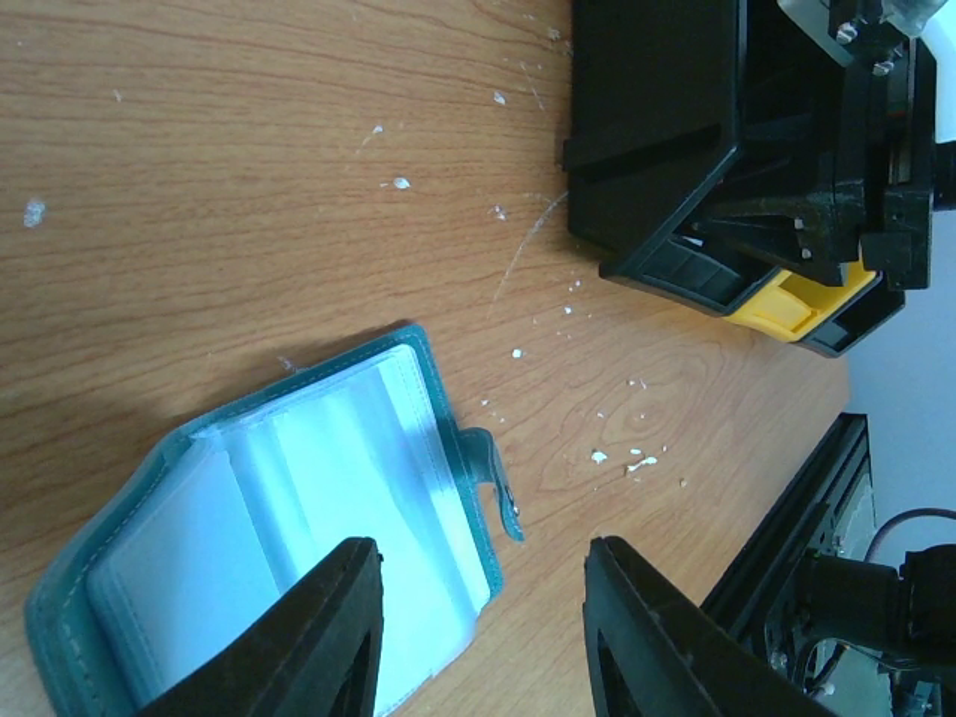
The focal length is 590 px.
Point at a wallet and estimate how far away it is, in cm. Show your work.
Position in the image: (350, 448)
Edges: (44, 680), (502, 468)
Apparent span = √((502 − 44)² + (680 − 468)²) = 505 px
Physical span ≈ 12.7 cm
Distance = focal length × physical span ÷ apparent span = 590 × 12.7 ÷ 505 = 14.8 cm
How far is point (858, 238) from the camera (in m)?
0.216
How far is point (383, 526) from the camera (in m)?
0.164
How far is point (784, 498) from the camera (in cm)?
48.5
